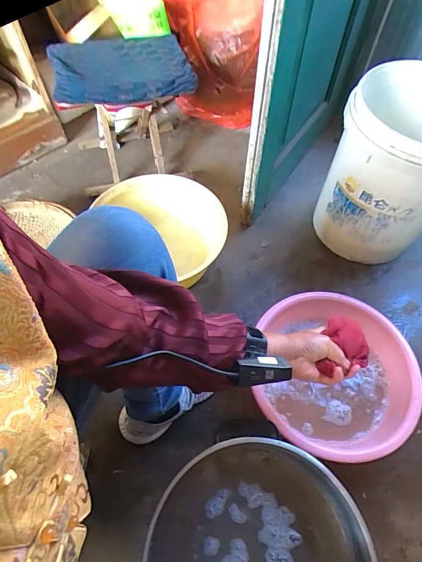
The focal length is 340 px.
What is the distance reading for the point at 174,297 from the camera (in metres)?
0.401

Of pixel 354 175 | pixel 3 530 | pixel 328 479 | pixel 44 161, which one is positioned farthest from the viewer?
pixel 44 161

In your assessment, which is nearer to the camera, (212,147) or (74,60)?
(74,60)

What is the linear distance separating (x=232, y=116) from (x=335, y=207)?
0.532 meters

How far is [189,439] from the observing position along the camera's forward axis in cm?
68.3

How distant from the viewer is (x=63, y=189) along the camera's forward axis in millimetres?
989

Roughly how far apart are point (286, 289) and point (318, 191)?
361mm

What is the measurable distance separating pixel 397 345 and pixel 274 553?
1.430ft

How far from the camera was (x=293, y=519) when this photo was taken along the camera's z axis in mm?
547

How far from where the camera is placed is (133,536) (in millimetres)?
610

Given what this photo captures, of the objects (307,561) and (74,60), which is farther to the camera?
(74,60)

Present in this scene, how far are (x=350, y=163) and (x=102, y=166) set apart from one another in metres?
0.710

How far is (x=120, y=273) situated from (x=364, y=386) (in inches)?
22.50

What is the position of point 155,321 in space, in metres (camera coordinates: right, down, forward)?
(-0.061, 0.045, 0.381)

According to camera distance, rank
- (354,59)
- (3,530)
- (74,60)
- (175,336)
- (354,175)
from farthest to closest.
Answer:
(354,59) > (74,60) > (354,175) > (175,336) > (3,530)

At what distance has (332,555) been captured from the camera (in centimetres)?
51.3

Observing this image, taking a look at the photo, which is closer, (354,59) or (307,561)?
(307,561)

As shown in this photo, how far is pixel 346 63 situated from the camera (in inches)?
45.00

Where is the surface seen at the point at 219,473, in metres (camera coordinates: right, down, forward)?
(0.014, 0.323, 0.573)

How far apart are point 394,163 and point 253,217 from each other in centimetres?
39.2

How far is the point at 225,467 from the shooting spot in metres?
0.576

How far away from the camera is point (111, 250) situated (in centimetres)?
38.7

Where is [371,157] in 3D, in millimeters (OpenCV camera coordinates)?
(312, -241, 668)
